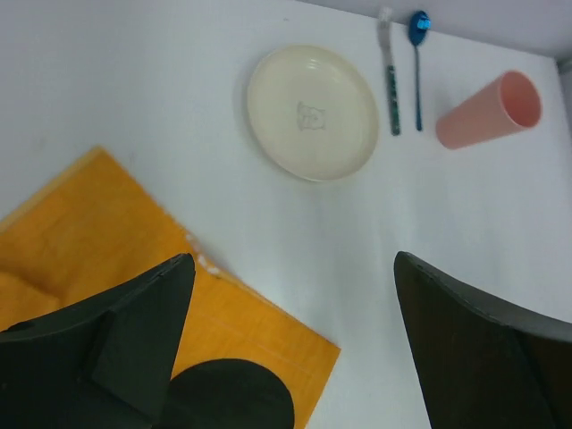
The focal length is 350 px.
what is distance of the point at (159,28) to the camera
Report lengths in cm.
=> 43.9cm
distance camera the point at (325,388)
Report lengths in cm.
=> 43.9cm
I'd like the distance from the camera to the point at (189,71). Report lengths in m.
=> 0.444m
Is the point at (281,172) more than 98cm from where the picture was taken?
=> No
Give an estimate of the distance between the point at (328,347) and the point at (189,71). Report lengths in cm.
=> 39.6cm
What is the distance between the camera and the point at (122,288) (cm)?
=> 10.2cm
